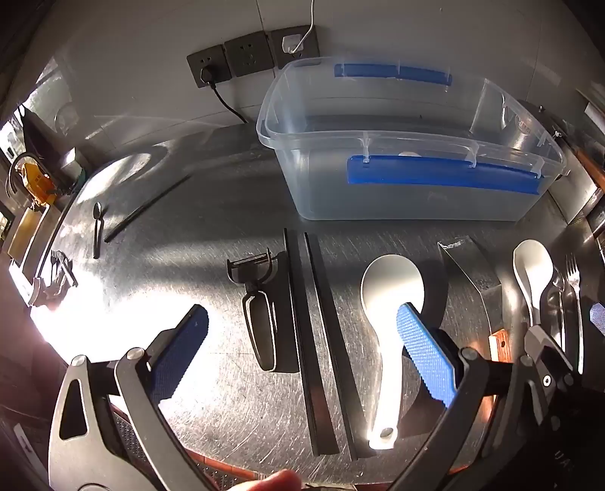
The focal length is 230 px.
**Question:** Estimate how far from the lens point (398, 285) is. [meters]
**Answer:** 0.236

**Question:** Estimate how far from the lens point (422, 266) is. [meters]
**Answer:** 0.246

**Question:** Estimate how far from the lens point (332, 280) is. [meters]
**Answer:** 0.254

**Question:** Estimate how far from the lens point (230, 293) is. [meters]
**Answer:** 0.260

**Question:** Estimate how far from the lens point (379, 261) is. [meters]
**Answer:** 0.251

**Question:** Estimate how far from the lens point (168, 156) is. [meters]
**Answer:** 0.456

